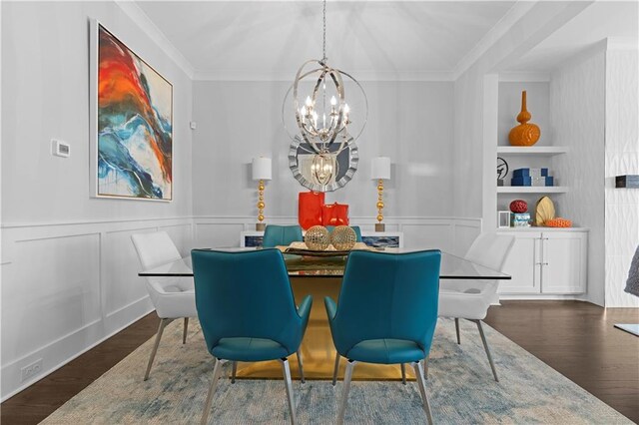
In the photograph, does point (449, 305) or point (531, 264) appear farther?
point (531, 264)

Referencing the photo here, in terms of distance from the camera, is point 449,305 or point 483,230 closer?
point 449,305

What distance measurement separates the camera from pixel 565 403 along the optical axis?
2.29 metres

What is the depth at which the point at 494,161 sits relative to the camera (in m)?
4.77

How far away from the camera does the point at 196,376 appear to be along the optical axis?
262 cm

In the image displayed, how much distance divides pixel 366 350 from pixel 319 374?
2.77ft

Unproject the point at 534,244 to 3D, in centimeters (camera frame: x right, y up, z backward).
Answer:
(245, -37, -488)

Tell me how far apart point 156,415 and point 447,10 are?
3.81 m

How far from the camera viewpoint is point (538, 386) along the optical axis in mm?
2508

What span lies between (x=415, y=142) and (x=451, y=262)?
328cm

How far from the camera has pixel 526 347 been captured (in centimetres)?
325

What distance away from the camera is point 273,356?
1917 millimetres

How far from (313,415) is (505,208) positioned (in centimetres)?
424

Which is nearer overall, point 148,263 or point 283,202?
point 148,263

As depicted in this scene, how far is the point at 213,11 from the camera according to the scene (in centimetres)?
386

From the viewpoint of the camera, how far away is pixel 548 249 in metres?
4.87

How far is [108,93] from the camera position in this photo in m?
3.35

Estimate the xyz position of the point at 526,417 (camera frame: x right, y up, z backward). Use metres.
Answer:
(1.03, -1.02, -2.13)

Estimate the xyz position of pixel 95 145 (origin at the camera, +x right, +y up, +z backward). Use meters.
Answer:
(-1.65, 0.50, -3.17)

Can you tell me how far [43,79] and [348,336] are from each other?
2.40m

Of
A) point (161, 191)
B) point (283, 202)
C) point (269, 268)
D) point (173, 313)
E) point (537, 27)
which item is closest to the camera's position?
point (269, 268)

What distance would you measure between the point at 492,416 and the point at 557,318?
2423 millimetres

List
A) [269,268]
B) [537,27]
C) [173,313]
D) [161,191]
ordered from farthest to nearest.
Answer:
[161,191] > [537,27] > [173,313] > [269,268]
